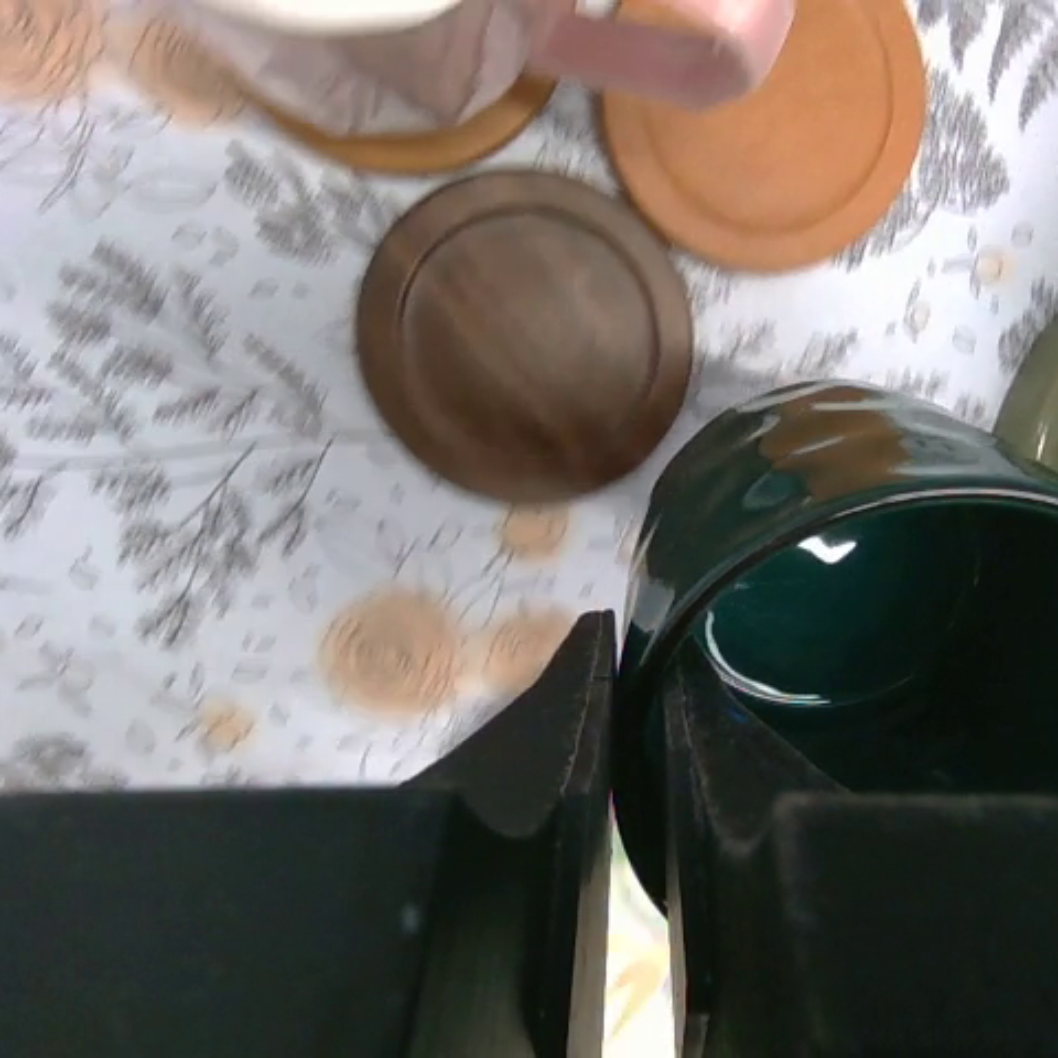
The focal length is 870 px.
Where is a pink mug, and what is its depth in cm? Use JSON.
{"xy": [353, 67], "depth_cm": 16.0}
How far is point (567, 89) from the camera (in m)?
0.225
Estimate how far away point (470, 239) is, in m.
0.224
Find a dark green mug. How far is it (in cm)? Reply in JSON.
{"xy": [898, 589], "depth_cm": 18.8}
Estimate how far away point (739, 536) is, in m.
0.119
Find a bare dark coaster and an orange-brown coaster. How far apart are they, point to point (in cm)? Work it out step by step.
Bare dark coaster: pixel (521, 307), depth ≈ 23.0 cm
Orange-brown coaster: pixel (765, 181), depth ≈ 23.4 cm
Gap across the image ≈ 7.5 cm
Depth gap = 23.4 - 23.0 = 0.4 cm
Straight-line distance = √(gap across the image² + depth gap²) = √(7.5² + 0.4²) = 7.5 cm
